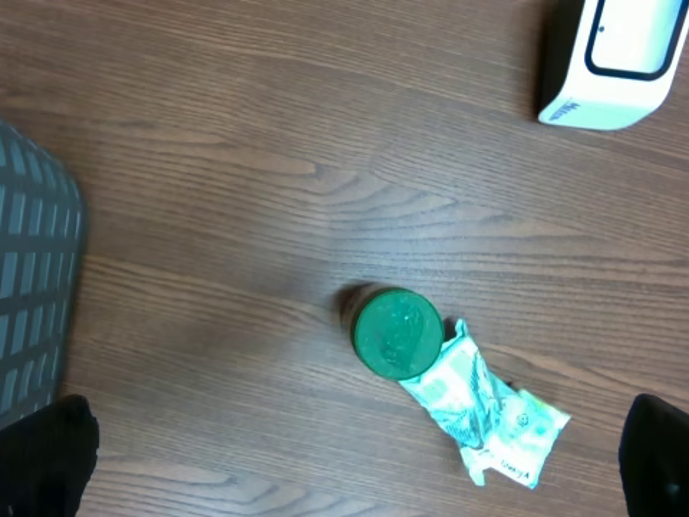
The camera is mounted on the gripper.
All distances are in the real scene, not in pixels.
* **straight-line distance the point at (201,249) to the point at (53,249):** 119 mm
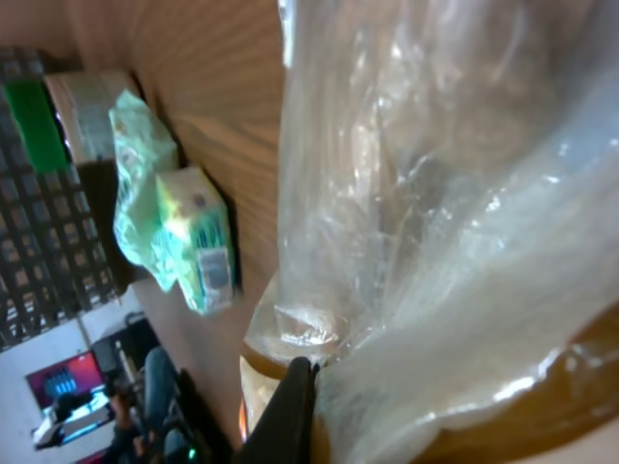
* **straight-line distance the point at (65,35) to the point at (79,382):** 2713 mm
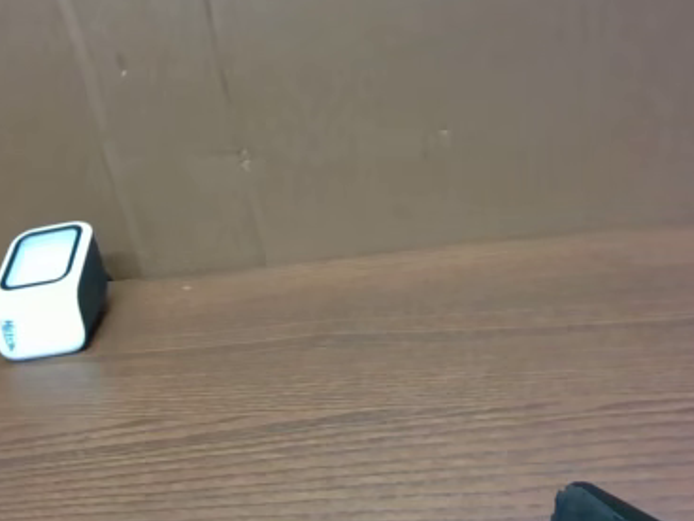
* **straight-line distance the point at (263,495) to the point at (657,227):** 455 mm
